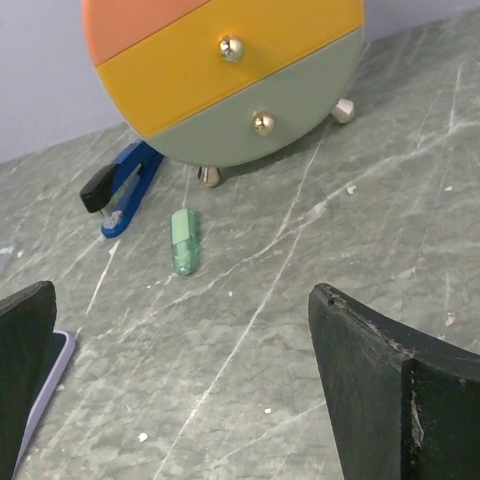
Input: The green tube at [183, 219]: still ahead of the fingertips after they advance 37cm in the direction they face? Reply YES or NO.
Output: NO
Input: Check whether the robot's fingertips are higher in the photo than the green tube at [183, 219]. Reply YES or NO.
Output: NO
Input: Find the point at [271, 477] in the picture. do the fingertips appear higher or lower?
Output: higher
